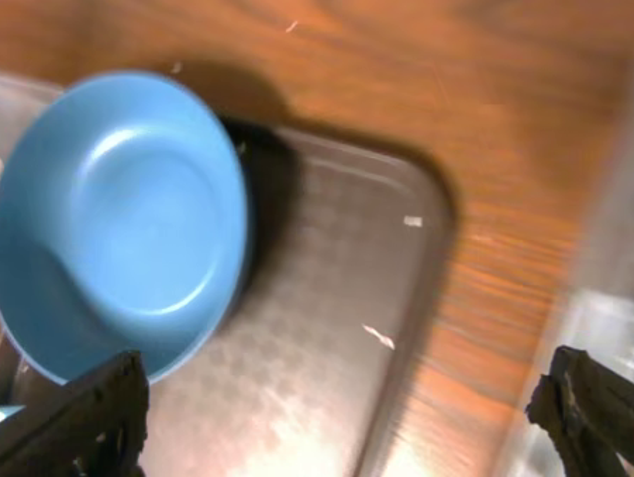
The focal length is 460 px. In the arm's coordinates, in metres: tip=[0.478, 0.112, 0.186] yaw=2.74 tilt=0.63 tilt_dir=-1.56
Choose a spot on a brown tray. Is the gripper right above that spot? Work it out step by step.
Brown tray: pixel (278, 405)
Going straight down, the gripper lands at: (427, 323)
Error right in the image ≈ -0.097 m
Error up in the image ≈ -0.054 m
Image right, in the arm's axes = (cos(yaw), sin(yaw)) = (cos(2.74), sin(2.74)) = (-0.920, 0.391)
Image up, in the arm's axes = (-sin(yaw), cos(yaw)) = (-0.391, -0.920)
Move = error right * image right + error up * image up = -0.097 * (-0.920, 0.391) + (-0.054) * (-0.391, -0.920) = (0.110, 0.012) m
Goal = tip + move = (0.478, 0.112) + (0.110, 0.012) = (0.588, 0.124) m
Distance to move = sqrt(0.110^2 + 0.012^2) = 0.111 m
Lined up (within 0.02 m)? 0.111 >= 0.02, so no
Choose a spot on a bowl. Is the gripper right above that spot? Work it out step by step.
Bowl: pixel (119, 244)
Going straight down, the gripper lands at: (427, 323)
Error right in the image ≈ -0.224 m
Error up in the image ≈ 0.051 m
Image right, in the arm's axes = (cos(yaw), sin(yaw)) = (cos(2.74), sin(2.74)) = (-0.920, 0.391)
Image up, in the arm's axes = (-sin(yaw), cos(yaw)) = (-0.391, -0.920)
Move = error right * image right + error up * image up = -0.224 * (-0.920, 0.391) + 0.051 * (-0.391, -0.920) = (0.186, -0.135) m
Goal = tip + move = (0.478, 0.112) + (0.186, -0.135) = (0.664, -0.023) m
Distance to move = sqrt(0.186^2 + (-0.135)^2) = 0.230 m
Lined up (within 0.02 m)? 0.230 >= 0.02, so no
